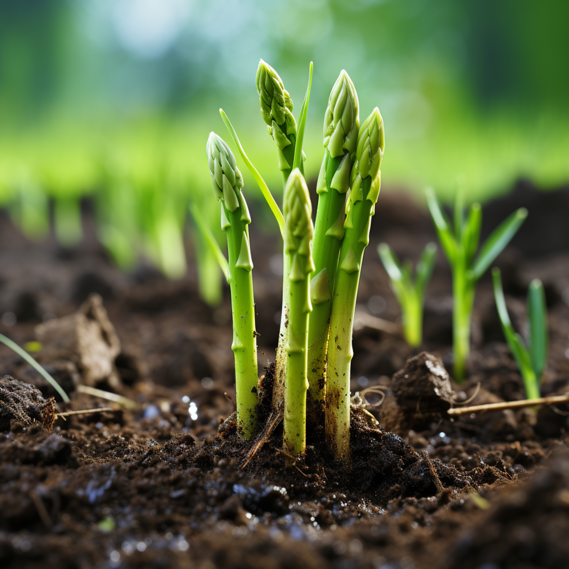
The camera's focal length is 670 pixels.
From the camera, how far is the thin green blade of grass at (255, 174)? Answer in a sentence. Relative to the camera, the thin green blade of grass at (255, 174) sits at a depth of 32.1 cm.
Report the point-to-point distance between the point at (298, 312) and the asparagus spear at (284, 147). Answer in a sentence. Between the point at (298, 312) and the asparagus spear at (284, 147), the distance is 8.4 cm.
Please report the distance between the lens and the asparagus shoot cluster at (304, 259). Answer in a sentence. The range from the camera to the asparagus shoot cluster at (304, 259) is 29.6 cm.
